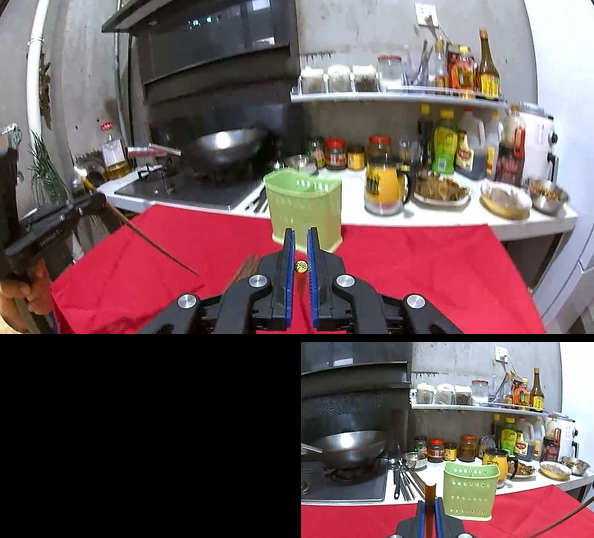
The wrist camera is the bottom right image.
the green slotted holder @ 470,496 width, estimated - 13.3 centimeters.
